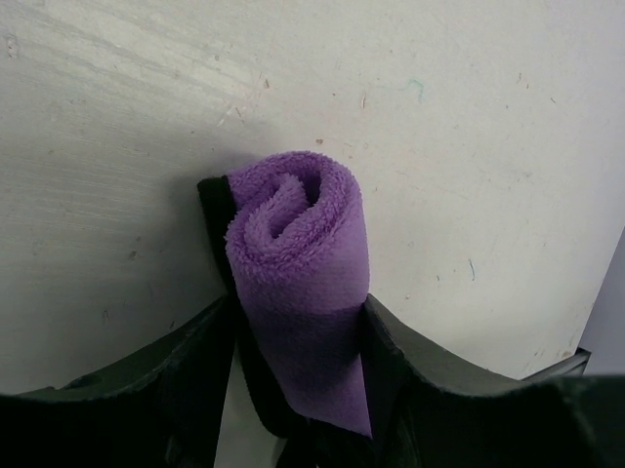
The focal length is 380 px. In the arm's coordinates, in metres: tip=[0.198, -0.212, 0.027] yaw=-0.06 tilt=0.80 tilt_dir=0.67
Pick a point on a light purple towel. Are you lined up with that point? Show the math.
Light purple towel: pixel (298, 249)
Where the gripper would land if it went straight down: (297, 299)
Offset right in the picture ≈ -0.018 m
Offset up in the picture ≈ 0.034 m
Picture right, in the arm's axes = (cos(yaw), sin(yaw)) = (cos(-0.06), sin(-0.06)) = (0.998, -0.060)
Picture up, in the arm's axes = (-sin(yaw), cos(yaw)) = (0.060, 0.998)
Move = offset right * picture right + offset up * picture up = -0.018 * (0.998, -0.060) + 0.034 * (0.060, 0.998) = (-0.016, 0.035) m
Goal = tip + move = (0.198, -0.212) + (-0.016, 0.035) = (0.182, -0.177) m
Length of the move = sqrt((-0.016)^2 + 0.035^2) = 0.038 m
Lined up (within 0.02 m)? 0.038 >= 0.02, so no
